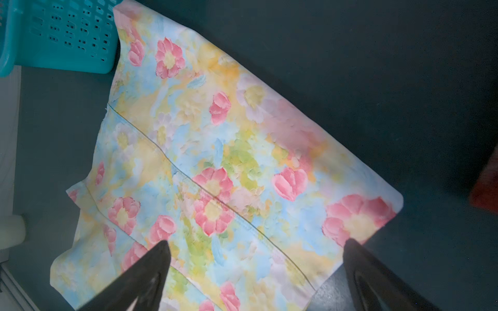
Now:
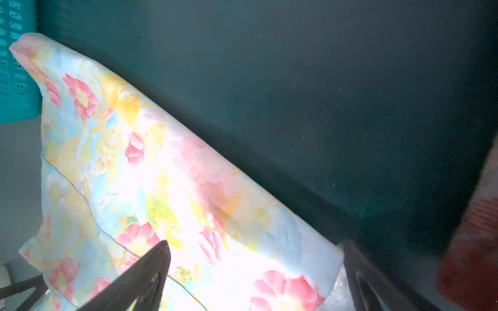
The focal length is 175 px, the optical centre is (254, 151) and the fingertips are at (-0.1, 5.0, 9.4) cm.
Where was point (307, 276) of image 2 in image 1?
[383, 197]
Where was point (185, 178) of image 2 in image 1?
[279, 127]
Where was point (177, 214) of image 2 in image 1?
[258, 159]
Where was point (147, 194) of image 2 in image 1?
[226, 145]
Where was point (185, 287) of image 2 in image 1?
[251, 222]
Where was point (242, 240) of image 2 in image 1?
[329, 171]
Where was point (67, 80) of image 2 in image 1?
[162, 44]
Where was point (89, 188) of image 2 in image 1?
[166, 135]
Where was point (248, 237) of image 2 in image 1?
[335, 169]
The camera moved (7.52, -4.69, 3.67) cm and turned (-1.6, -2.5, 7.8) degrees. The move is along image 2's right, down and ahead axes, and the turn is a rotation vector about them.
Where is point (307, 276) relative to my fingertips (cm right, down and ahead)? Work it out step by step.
Match in image 1: (383, 197)
Lens distortion: small
Corrected for the turn = (383, 197) rotated by (1.6, 2.5, -7.8) degrees = (399, 174)
Disparity in y = 174 - 276 = -102 px
Pixels from centre = 174 - 151 = 23 px
Depth = (focal length · move down - pixels from centre · move ahead) / disparity = (175 · (-4.69) - 23 · 3.67) / (-102) = (-820.75 - 84.41) / (-102) = -905.16 / (-102) = 8.9 cm
Right of the camera ≈ 2.7 cm
Down from the camera ≈ 6.0 cm
From the fingertips = (right, down, depth) - fingertips = (2.7, 6.0, 8.9) - (-0.1, 5.0, 9.4) = (2.8, 1.0, -0.5) cm
Between the fingers? maybe
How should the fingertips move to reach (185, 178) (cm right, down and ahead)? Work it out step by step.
Match in image 1: (279, 127)
Lens distortion: small
Corrected for the turn = (279, 127) rotated by (1.6, 2.5, -7.8) degrees = (283, 118)
Disparity in x = 283 - 185 = 98 px
Pixels from centre = 283 - 254 = 29 px
Depth = (focal length · move right - pixels from centre · move ahead) / disparity = (175 · 7.52 - 29 · 3.67) / 98 = (1316 - 106.43) / 98 = 1209.57 / 98 = 12.3 cm
Right of the camera = (x - centre x) · depth / focal length = (185 - 254) · 12.3 / 175 = -4.8 cm
Down from the camera = (y - centre y) · depth / focal length = (178 - 151) · 12.3 / 175 = 1.9 cm
From the fingertips = (right, down, depth) - fingertips = (-4.8, 1.9, 12.3) - (-0.1, 5.0, 9.4) = (-4.7, -3.1, 2.9) cm
Between the fingers? no
